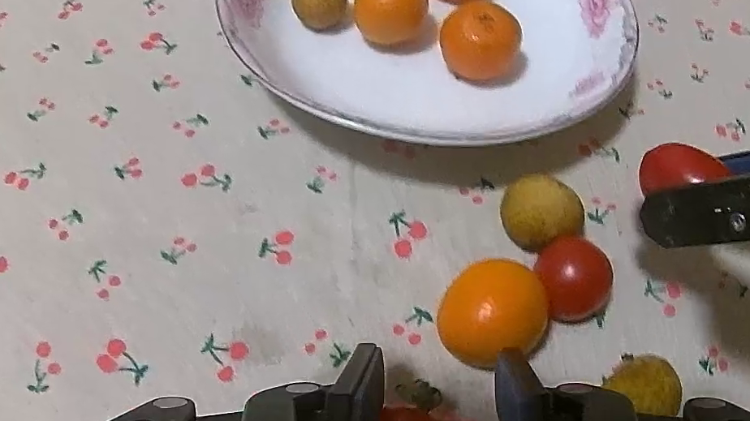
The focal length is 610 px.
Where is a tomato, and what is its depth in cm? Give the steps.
Location: (573, 270)
Opposite edges: (561, 237), (590, 316)
Size in pixels = sqrt((590 - 561)**2 + (316 - 237)**2) = 84 px
Physical size ~ 2.9 cm
Depth = focal length * physical size / size in pixels = 610 * 2.9 / 84 = 21.1 cm
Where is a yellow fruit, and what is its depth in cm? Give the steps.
Location: (536, 212)
Opposite edges: (502, 225), (577, 195)
Size in pixels = sqrt((577 - 502)**2 + (225 - 195)**2) = 81 px
Physical size ~ 2.9 cm
Depth = focal length * physical size / size in pixels = 610 * 2.9 / 81 = 21.8 cm
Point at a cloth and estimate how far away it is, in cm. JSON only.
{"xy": [86, 222], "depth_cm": 20.4}
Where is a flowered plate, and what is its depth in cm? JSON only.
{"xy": [573, 10], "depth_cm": 28.6}
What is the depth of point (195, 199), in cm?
21.7
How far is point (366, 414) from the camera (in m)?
0.117
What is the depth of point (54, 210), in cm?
20.4
